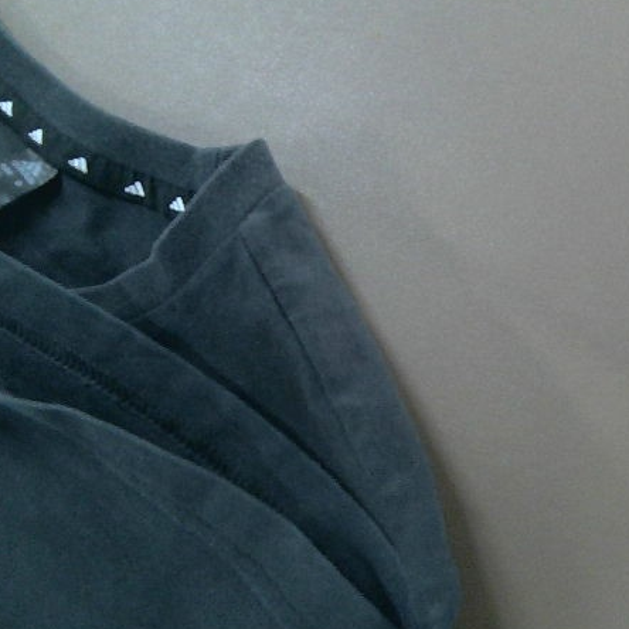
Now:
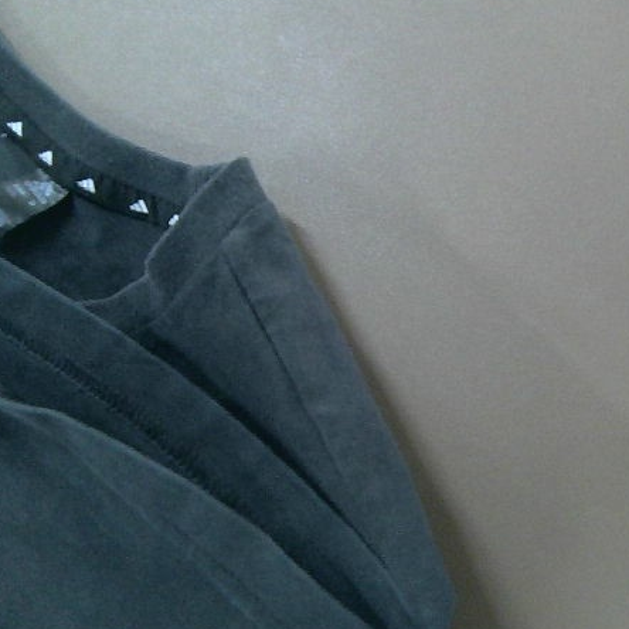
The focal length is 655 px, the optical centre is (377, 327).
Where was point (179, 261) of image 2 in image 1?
[193, 244]
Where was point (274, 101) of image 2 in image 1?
[291, 77]
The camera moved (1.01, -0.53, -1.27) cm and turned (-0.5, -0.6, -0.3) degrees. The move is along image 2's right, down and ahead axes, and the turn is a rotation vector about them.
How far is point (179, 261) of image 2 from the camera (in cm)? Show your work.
In image 1: (193, 244)
Lens distortion: small
Corrected for the turn = (193, 244) rotated by (0.5, 0.6, 0.3) degrees = (201, 237)
Shift in y = 237 − 261 = -24 px
Pixels from centre = 237 − 327 = -90 px
Depth = (focal length × move down − pixels from centre × move ahead) / shift = (655 × (-0.53) − (-90) × (-1.27)) / (-24) = (-347.15 − 114.3) / (-24) = -461.45 / (-24) = 19.2 cm
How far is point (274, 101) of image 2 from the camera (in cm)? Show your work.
In image 1: (291, 77)
Lens distortion: small
Corrected for the turn = (291, 77) rotated by (0.5, 0.6, 0.3) degrees = (299, 70)
Shift in y = 70 − 101 = -31 px
Pixels from centre = 70 − 327 = -257 px
Depth = (focal length × move down − pixels from centre × move ahead) / shift = (655 × (-0.53) − (-257) × (-1.27)) / (-31) = (-347.15 − 326.39) / (-31) = -673.54 / (-31) = 21.7 cm
